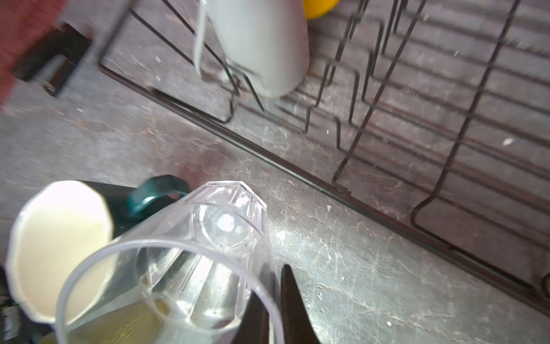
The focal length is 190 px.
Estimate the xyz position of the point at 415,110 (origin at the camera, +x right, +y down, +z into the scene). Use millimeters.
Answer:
(155, -58, 207)

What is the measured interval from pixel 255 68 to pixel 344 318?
0.24m

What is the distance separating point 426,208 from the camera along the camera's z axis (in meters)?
0.19

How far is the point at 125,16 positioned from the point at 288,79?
31.2cm

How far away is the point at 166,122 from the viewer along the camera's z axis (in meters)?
0.27

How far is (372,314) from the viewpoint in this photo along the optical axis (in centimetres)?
18.8

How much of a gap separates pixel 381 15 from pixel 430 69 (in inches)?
3.25

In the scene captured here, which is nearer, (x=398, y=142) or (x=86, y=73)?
(x=398, y=142)

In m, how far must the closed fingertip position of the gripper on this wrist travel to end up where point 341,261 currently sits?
0.13

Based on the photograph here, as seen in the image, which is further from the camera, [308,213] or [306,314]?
[308,213]

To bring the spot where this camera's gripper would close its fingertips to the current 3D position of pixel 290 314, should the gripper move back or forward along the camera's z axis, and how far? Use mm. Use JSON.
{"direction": "back", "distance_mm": 26}

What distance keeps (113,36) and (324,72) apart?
33.5 cm

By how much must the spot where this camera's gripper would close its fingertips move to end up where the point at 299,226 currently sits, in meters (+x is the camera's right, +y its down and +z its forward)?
(0.031, 0.009, 0.117)

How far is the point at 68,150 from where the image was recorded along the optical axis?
0.950 ft

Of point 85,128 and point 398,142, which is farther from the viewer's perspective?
point 85,128

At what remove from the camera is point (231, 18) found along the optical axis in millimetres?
135

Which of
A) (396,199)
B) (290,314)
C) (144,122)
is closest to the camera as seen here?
(290,314)

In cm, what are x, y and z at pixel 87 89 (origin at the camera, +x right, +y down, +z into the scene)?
(-28.9, -11.5, 30.1)

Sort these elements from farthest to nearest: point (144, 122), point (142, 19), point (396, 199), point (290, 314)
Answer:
1. point (142, 19)
2. point (144, 122)
3. point (396, 199)
4. point (290, 314)

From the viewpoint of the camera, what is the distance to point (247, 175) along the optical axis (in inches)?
9.13

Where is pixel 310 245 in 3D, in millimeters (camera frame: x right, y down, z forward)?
(42, 77, 207)

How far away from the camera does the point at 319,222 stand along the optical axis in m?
0.21

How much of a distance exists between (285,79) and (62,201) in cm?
20.6

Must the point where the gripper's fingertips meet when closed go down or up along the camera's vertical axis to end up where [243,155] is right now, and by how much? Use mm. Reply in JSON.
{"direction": "up", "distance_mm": 65}

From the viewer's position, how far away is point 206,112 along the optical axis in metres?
0.26

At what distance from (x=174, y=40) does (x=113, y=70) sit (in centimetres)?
10.7

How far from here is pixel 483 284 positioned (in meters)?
0.18
